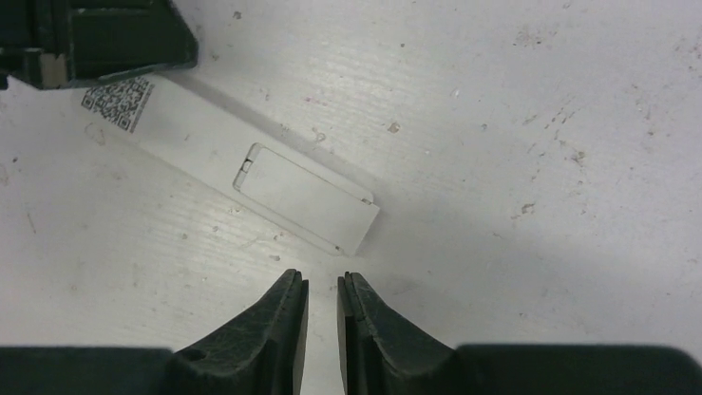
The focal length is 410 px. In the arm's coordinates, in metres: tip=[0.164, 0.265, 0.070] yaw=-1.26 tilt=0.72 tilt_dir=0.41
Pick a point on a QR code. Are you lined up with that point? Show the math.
QR code: at (115, 100)
Spot straight below the gripper: (332, 245)
Gap right in the picture ≈ -0.101 m
Gap up in the picture ≈ 0.070 m
Picture right, in the arm's axes = (cos(yaw), sin(yaw)) = (cos(-1.26), sin(-1.26)) = (0.306, -0.952)
Picture up, in the arm's axes = (-sin(yaw), cos(yaw)) = (0.952, 0.306)
Move = gap right · picture right + gap up · picture up = -0.101 · (0.306, -0.952) + 0.070 · (0.952, 0.306) = (0.036, 0.118) m
Target = tip + move = (0.164, 0.265) + (0.036, 0.118) = (0.200, 0.383) m
Length of the move = √(0.036² + 0.118²) = 0.123 m
Lined up (within 0.02 m)? 0.123 ≥ 0.02, so no
